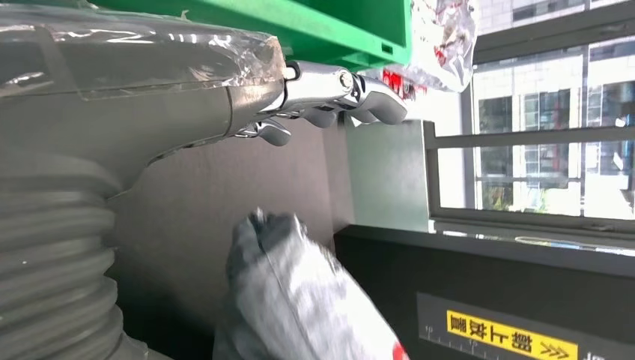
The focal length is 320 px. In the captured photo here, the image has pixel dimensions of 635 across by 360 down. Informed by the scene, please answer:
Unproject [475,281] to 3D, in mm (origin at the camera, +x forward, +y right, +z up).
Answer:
(277, 134, -86)

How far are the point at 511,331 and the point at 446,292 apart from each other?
0.188ft

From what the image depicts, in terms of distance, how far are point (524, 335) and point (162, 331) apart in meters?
0.28

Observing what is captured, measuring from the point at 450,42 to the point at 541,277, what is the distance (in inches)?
13.27

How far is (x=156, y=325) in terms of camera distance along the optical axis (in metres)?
0.21

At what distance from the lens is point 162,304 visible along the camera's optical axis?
0.21 m

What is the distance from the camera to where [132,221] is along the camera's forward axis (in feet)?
0.66

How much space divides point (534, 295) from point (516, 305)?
0.02 meters

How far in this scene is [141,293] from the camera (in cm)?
20.5

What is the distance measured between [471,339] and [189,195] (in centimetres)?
27.2

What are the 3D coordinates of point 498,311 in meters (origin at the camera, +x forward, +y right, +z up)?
(0.270, 0.150, -0.109)

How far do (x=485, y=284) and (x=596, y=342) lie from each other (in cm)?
7.8

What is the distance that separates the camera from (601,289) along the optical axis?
0.733ft

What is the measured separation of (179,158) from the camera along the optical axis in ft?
0.74

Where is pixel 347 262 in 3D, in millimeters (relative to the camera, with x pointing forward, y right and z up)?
(364, 31, -90)

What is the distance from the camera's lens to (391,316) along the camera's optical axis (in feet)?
1.11

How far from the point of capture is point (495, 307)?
10.65 inches

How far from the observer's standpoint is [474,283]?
0.28m
